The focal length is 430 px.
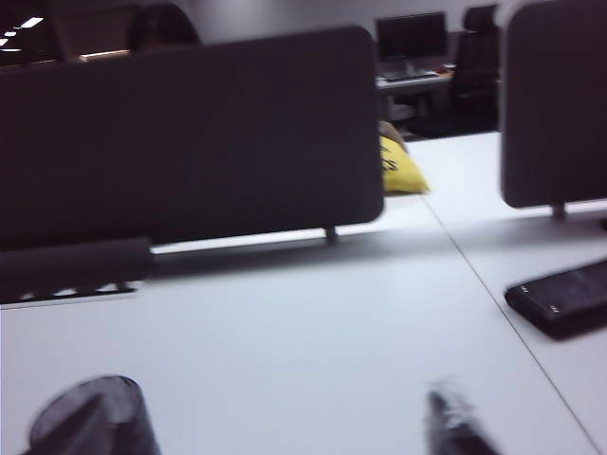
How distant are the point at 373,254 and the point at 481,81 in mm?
2804

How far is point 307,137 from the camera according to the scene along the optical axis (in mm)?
703

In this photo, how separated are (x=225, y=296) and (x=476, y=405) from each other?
14.71 inches

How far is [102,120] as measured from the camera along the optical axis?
696mm

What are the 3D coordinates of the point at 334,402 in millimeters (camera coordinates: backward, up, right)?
(-423, -172, 25)

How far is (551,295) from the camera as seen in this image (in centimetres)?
50.7

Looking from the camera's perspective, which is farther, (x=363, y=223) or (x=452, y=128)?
(x=452, y=128)

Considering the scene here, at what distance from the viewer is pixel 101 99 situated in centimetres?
68.1

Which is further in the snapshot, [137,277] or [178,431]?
[137,277]

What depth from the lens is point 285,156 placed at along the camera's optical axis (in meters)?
0.716

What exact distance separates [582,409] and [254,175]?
21.40 inches

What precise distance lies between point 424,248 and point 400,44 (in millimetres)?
3531

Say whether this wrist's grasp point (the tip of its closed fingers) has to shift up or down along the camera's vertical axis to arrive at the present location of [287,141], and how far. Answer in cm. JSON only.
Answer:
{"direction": "up", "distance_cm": 17.6}

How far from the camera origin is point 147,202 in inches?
29.70

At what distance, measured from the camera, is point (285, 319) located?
56.3 centimetres

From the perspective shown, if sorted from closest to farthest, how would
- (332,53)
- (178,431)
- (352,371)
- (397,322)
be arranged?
1. (178,431)
2. (352,371)
3. (397,322)
4. (332,53)

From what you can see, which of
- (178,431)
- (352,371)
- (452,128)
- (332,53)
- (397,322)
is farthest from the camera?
(452,128)

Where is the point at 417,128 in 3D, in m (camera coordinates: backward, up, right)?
(-3.341, 0.756, 0.841)

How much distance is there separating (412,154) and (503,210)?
0.520 m

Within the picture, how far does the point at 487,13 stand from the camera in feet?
9.711

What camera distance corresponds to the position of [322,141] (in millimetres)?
705

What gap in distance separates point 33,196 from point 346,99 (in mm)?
563

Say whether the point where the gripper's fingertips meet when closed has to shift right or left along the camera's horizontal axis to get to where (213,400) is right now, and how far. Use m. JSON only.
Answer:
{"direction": "left", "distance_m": 0.088}

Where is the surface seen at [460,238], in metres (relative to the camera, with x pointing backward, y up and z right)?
(-0.731, -0.021, 0.256)

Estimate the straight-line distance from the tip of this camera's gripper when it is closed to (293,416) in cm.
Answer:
34.7

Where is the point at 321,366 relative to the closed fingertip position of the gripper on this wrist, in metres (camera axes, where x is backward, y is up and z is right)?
(-0.377, -0.116, 0.023)

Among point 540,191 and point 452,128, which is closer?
point 540,191
